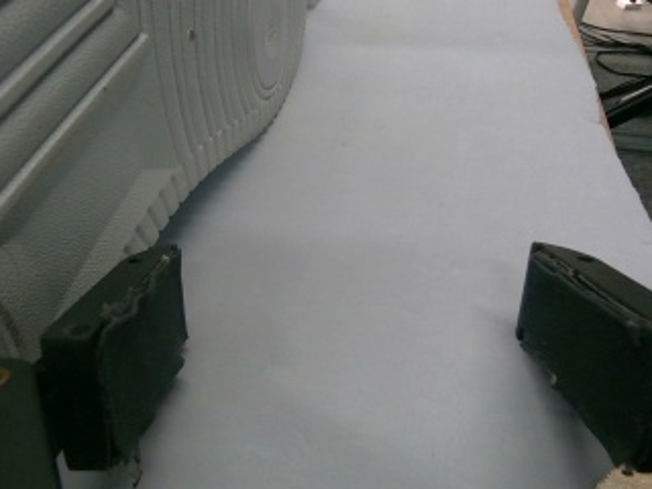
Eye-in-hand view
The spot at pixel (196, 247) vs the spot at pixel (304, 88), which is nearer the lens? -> The spot at pixel (196, 247)
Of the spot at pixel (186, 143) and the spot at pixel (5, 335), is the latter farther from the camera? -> Nope
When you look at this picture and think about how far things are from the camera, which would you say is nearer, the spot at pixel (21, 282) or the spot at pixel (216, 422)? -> The spot at pixel (21, 282)
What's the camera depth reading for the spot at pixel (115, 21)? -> 79 millimetres
